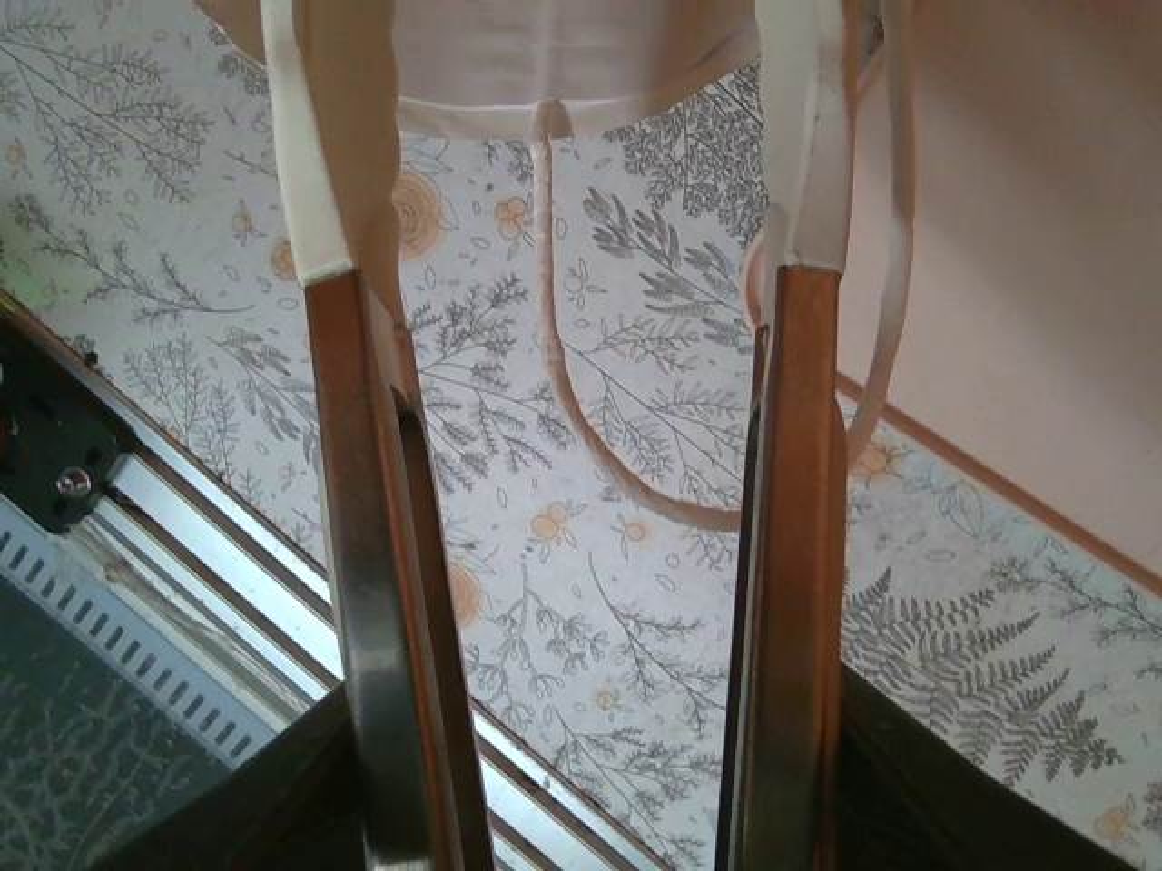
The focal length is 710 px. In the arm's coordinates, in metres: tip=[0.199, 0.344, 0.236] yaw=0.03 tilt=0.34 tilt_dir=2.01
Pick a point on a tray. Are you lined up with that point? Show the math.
Tray: at (1035, 236)
Going straight down, the gripper lands at: (663, 431)
Error right in the picture ≈ 0.146 m
Error up in the picture ≈ 0.079 m
Picture right, in the arm's axes = (cos(yaw), sin(yaw)) = (cos(0.03), sin(0.03)) = (1.000, 0.030)
Picture up, in the arm's axes = (-sin(yaw), cos(yaw)) = (-0.030, 1.000)
Move = error right × picture right + error up × picture up = 0.146 × (1.000, 0.030) + 0.079 × (-0.030, 1.000) = (0.144, 0.083) m
Target = tip + move = (0.199, 0.344) + (0.144, 0.083) = (0.343, 0.427) m
Length of the move = √(0.144² + 0.083²) = 0.166 m
Lined up (within 0.02 m)? 0.166 ≥ 0.02, so no
